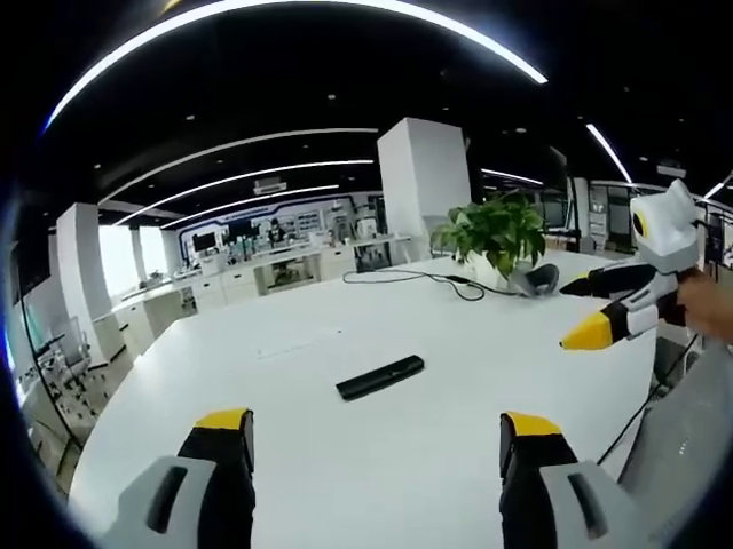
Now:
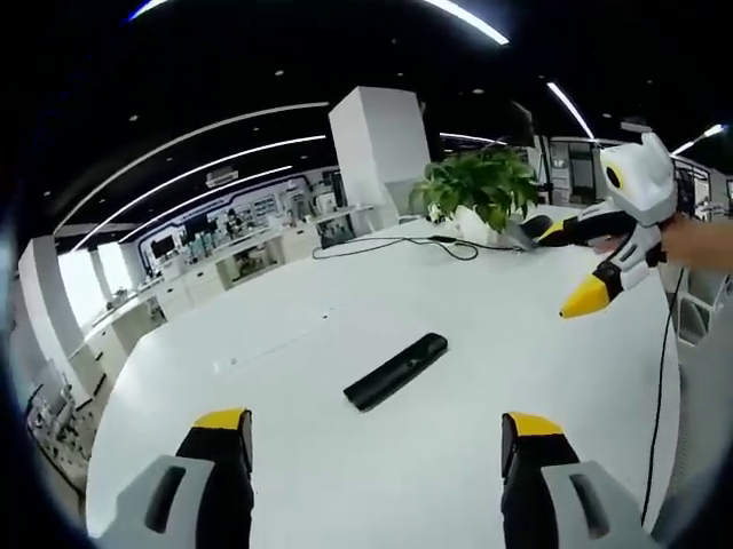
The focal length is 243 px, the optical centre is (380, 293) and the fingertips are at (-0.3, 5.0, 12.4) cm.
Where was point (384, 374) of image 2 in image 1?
[370, 378]
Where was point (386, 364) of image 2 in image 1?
[373, 371]
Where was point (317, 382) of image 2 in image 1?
[315, 381]
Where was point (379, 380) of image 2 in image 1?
[364, 381]
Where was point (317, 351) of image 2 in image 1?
[325, 356]
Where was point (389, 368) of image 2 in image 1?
[375, 375]
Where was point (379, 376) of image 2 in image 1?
[365, 379]
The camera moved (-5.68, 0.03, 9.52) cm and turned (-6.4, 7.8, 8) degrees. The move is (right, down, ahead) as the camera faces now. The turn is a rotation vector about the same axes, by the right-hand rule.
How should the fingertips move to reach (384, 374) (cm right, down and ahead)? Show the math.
In image 1: (370, 378)
Lens distortion: small
With the camera's turn undone = (370, 378) rotated by (6.4, -7.8, -8) degrees = (347, 352)
Parallax in x = 347 − 384 = -37 px
Pixels from centre = 347 − 380 = -33 px
Depth = (focal length × move right − pixels from centre × move ahead) ÷ parallax = (243 × (-5.68) − (-33) × 9.52) ÷ (-37) = (-1380.24 − (-314.16)) ÷ (-37) = -1066.08 ÷ (-37) = 28.8 cm
Right of the camera ≈ 0.5 cm
Down from the camera ≈ 10.0 cm
From the fingertips = (right, down, depth) − fingertips = (0.5, 10.0, 28.8) − (-0.3, 5.0, 12.4) = (0.8, 5.0, 16.4) cm
If I closed now, would that point be between the fingertips? no
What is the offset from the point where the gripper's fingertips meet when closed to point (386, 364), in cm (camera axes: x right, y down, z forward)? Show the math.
In image 1: (373, 371)
Lens distortion: small
With the camera's turn undone = (373, 371) rotated by (6.4, -7.8, -8) degrees = (349, 345)
Parallax in x = 349 − 386 = -37 px
Pixels from centre = 349 − 380 = -31 px
Depth = (focal length × move right − pixels from centre × move ahead) ÷ parallax = (243 × (-5.68) − (-31) × 9.52) ÷ (-37) = (-1380.24 − (-295.12)) ÷ (-37) = -1085.12 ÷ (-37) = 29.3 cm
Right of the camera ≈ 0.8 cm
Down from the camera ≈ 8.7 cm
From the fingertips = (right, down, depth) − fingertips = (0.8, 8.7, 29.3) − (-0.3, 5.0, 12.4) = (1.1, 3.7, 16.9) cm
If I closed now, would that point be between the fingertips? no
